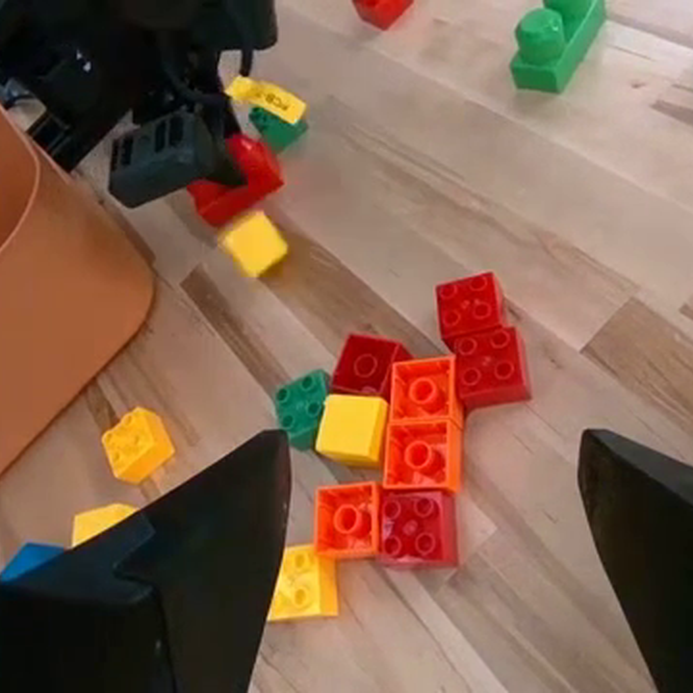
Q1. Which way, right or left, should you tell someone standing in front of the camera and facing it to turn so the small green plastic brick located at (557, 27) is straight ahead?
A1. left

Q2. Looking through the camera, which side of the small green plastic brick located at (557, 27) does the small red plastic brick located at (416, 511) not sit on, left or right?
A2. right

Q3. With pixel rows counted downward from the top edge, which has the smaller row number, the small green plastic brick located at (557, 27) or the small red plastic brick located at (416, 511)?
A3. the small green plastic brick

